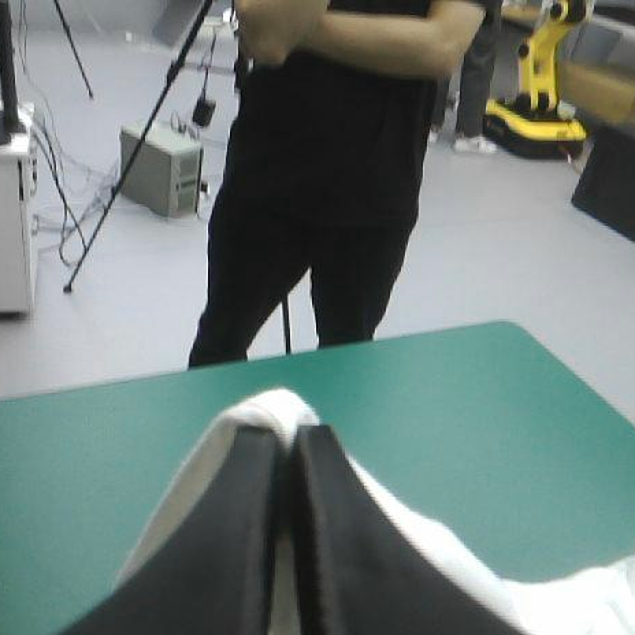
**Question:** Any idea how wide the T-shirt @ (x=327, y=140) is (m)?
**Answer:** Approximately 0.357 m.

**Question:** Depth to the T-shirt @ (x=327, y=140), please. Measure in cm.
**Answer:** Around 118.0 cm.

